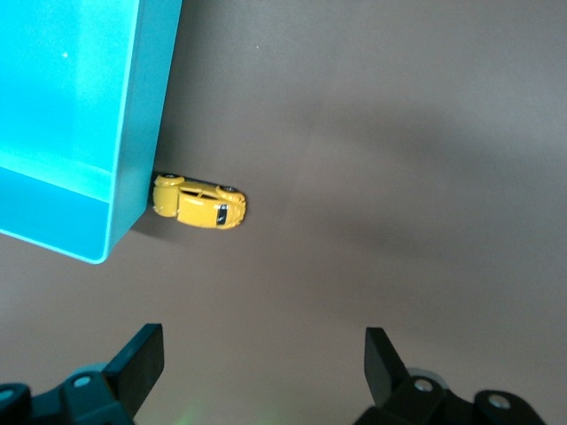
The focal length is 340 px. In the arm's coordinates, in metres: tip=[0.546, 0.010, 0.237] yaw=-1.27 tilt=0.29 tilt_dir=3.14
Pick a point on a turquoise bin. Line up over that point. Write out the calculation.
Turquoise bin: at (85, 64)
Where the gripper would land: (295, 195)
Offset right in the image ≈ -0.218 m
Offset up in the image ≈ 0.142 m
Image right, in the arm's axes = (cos(yaw), sin(yaw)) = (cos(-1.27), sin(-1.27)) = (0.296, -0.955)
Image up, in the arm's axes = (-sin(yaw), cos(yaw)) = (0.955, 0.296)
Move = offset right · image right + offset up · image up = -0.218 · (0.296, -0.955) + 0.142 · (0.955, 0.296) = (0.071, 0.250) m
Goal = tip + move = (0.546, 0.010) + (0.071, 0.250) = (0.617, 0.260) m
Length of the move = √(0.071² + 0.250²) = 0.260 m
Lined up to begin with (within 0.02 m)? 0.260 ≥ 0.02, so no
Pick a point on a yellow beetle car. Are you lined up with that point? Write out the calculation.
Yellow beetle car: at (201, 204)
Where the gripper would land: (295, 195)
Offset right in the image ≈ -0.099 m
Offset up in the image ≈ -0.002 m
Image right, in the arm's axes = (cos(yaw), sin(yaw)) = (cos(-1.27), sin(-1.27)) = (0.296, -0.955)
Image up, in the arm's axes = (-sin(yaw), cos(yaw)) = (0.955, 0.296)
Move = offset right · image right + offset up · image up = -0.099 · (0.296, -0.955) + (-0.002) · (0.955, 0.296) = (-0.031, 0.094) m
Goal = tip + move = (0.546, 0.010) + (-0.031, 0.094) = (0.515, 0.104) m
Length of the move = √((-0.031)² + 0.094²) = 0.099 m
Lined up (within 0.02 m)? 0.099 ≥ 0.02, so no
